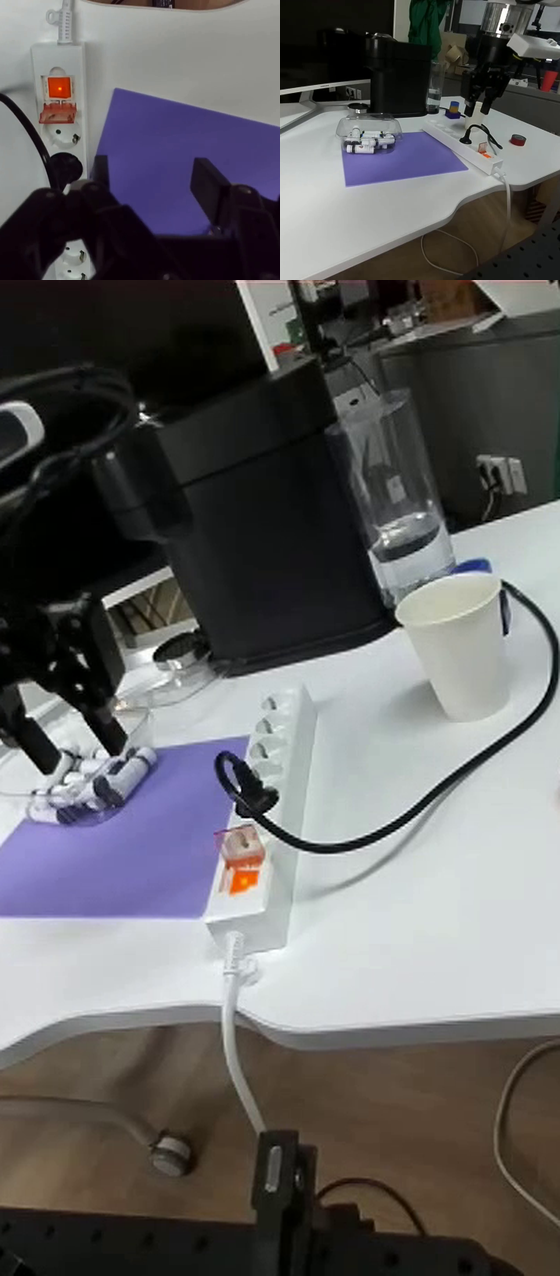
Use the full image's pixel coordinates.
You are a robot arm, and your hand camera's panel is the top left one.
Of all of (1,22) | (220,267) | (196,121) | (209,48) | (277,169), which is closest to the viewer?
(220,267)

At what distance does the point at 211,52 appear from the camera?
1.032ft

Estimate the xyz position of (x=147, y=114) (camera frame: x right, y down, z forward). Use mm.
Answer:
(8, -30, 334)

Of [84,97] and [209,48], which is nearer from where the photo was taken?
[84,97]

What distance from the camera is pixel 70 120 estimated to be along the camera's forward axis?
275mm

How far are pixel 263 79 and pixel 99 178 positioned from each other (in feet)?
0.877

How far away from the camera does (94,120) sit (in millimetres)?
328

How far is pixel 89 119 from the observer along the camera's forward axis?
0.327 metres

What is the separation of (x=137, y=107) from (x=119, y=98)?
24 millimetres

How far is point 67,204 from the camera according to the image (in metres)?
0.116

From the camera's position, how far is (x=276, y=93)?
13.61 inches

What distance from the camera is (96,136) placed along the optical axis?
0.337m

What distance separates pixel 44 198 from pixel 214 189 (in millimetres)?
80

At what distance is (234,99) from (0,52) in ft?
0.862

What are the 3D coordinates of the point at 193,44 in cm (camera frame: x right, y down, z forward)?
(5.5, -10.0, 30.9)

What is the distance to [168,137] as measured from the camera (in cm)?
35.0

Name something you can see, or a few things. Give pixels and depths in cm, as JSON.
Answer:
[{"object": "big switch", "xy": [59, 87], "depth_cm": 26.7}]
